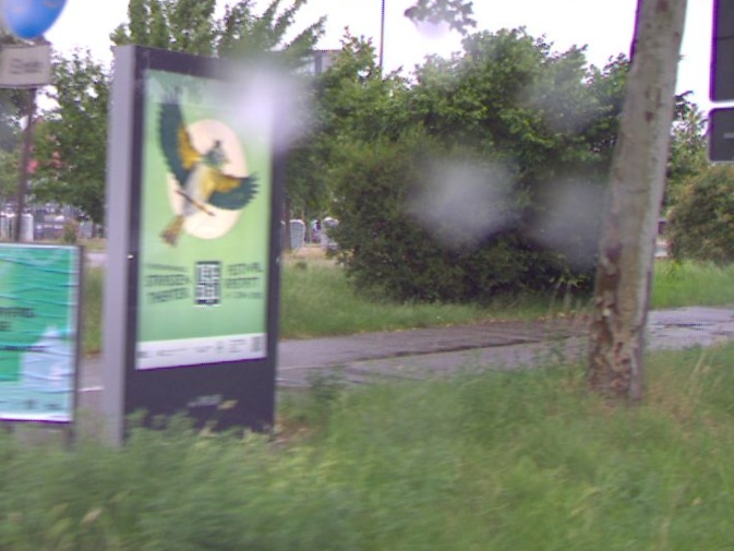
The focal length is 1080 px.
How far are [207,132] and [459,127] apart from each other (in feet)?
45.5

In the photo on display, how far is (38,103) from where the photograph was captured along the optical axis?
214 inches

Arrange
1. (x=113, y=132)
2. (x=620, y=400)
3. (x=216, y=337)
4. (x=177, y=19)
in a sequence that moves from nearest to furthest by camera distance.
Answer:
1. (x=113, y=132)
2. (x=216, y=337)
3. (x=620, y=400)
4. (x=177, y=19)

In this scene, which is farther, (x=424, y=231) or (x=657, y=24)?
(x=424, y=231)

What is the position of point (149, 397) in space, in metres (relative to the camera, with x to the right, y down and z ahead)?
(-1.28, 0.71, 6.38)

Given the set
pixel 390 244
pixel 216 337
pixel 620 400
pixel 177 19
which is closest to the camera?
pixel 216 337

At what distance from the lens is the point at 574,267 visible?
2090 centimetres

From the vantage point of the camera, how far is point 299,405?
7.92 meters

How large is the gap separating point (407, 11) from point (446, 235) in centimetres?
815

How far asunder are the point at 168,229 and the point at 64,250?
4.09 ft

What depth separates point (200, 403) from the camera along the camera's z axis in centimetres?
666

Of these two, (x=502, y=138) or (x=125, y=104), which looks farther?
(x=502, y=138)

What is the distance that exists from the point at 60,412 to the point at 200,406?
1.55m

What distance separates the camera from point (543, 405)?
706 cm

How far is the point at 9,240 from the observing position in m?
5.13

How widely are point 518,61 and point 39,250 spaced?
1650cm

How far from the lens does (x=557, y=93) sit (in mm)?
19984

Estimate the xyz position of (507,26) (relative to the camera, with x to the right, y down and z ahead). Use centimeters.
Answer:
(264, -471, 2262)

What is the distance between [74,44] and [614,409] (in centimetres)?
1038

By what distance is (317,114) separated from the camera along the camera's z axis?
14568 millimetres

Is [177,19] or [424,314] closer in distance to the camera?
[177,19]

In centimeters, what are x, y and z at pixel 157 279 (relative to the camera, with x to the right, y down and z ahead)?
(-123, 3, 635)

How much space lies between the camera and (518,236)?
1972cm
